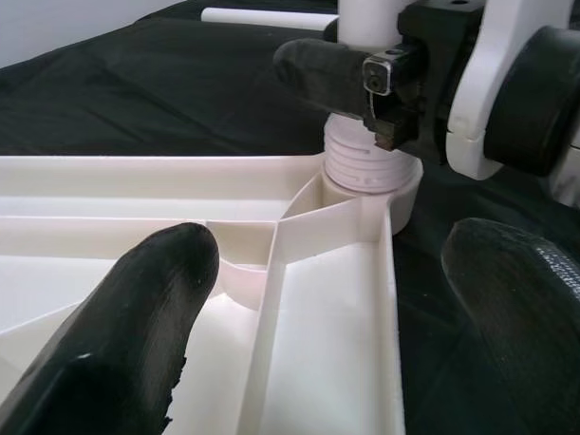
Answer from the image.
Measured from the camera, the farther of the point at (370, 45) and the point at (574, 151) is the point at (370, 45).
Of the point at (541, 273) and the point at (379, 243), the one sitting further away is the point at (379, 243).
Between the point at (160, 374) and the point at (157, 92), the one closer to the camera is the point at (160, 374).
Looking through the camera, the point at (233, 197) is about 0.270 m away.
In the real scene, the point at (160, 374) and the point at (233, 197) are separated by 0.205 m, point to point.
